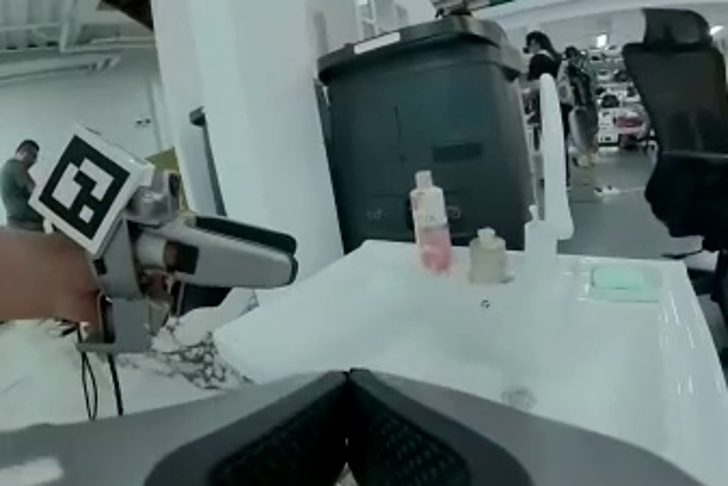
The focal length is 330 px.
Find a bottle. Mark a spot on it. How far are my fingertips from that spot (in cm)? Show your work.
Where the fingertips would meet: at (333, 372), depth ≈ 10.7 cm
Bottle: at (428, 219), depth ≈ 62.3 cm
Forward = object depth − fingertip depth = 62.3 − 10.7 = 51.6 cm
Right of the fingertips ≈ 15.1 cm
Down from the fingertips ≈ -5.1 cm
Total distance = √(forward² + right² + down²) = √(51.6² + 15.1² + (-5.1)²) = 54.0 cm
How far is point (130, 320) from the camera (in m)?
0.203
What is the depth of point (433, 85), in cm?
77.2
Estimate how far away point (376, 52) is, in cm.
77.6
